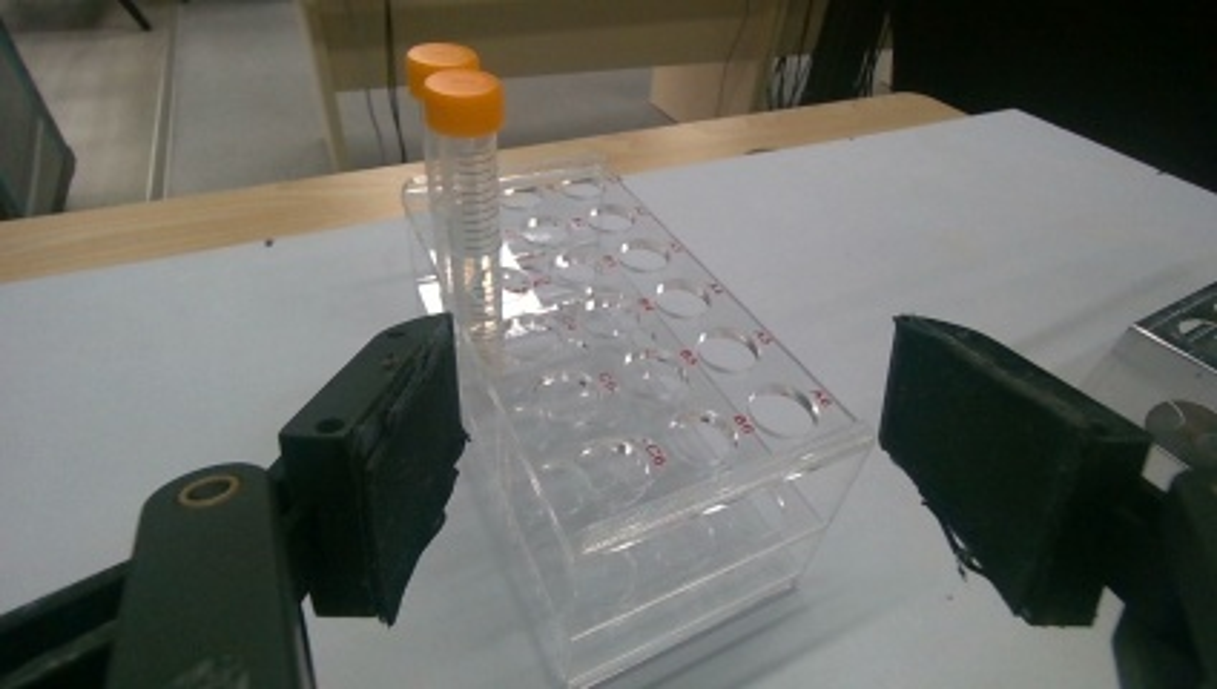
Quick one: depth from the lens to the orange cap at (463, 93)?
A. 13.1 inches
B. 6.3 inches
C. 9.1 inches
B.
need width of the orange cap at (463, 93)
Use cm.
2.0 centimetres
